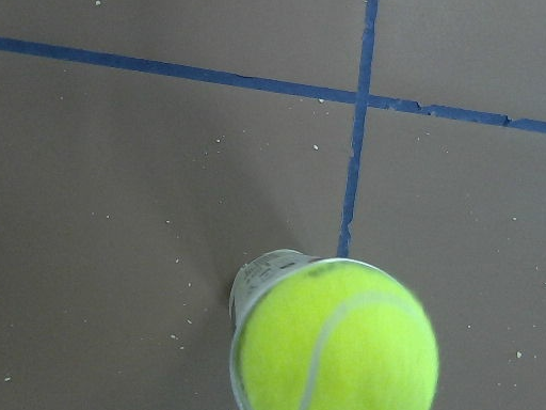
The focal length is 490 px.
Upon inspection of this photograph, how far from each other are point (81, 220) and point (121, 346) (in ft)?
0.33

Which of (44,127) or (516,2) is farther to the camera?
(516,2)

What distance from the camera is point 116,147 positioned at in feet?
1.26

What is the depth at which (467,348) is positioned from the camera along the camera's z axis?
407 mm

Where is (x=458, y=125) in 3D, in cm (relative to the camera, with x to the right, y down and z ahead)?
(15.4, -6.6, 40.4)

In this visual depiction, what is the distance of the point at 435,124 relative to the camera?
0.40 metres

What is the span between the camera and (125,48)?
38.5cm

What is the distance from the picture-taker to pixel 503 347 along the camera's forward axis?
16.09 inches

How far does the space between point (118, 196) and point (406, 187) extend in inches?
9.01

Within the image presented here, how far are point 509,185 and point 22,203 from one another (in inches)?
15.27

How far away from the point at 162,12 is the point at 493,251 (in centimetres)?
33.0

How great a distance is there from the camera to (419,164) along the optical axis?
1.321 ft

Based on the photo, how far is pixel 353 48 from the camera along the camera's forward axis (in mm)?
398

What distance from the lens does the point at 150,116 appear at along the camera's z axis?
387mm

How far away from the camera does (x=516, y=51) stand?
1.337ft

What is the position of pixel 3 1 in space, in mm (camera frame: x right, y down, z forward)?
(-203, -154, 379)

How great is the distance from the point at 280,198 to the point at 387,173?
0.295 feet

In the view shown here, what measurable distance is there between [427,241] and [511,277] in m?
0.08

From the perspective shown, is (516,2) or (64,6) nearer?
(64,6)

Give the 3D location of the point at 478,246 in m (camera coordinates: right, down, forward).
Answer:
(0.171, 0.034, 0.407)
